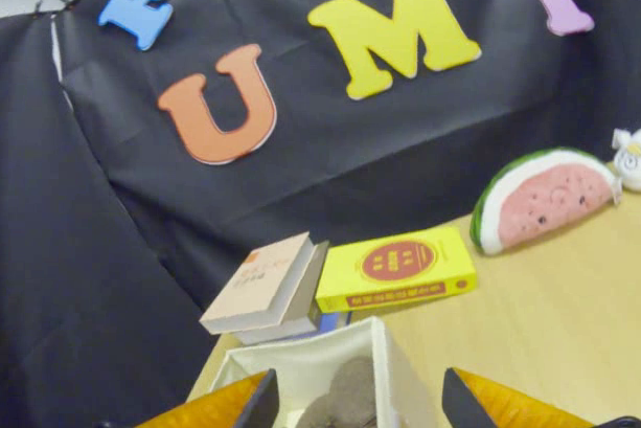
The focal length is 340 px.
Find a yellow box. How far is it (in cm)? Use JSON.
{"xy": [413, 266], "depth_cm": 57.0}
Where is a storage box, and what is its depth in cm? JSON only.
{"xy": [305, 360], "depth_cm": 33.5}
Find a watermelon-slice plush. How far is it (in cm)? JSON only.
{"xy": [556, 185], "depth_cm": 52.8}
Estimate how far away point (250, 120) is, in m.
0.801
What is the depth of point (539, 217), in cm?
54.1
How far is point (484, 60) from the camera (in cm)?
70.6
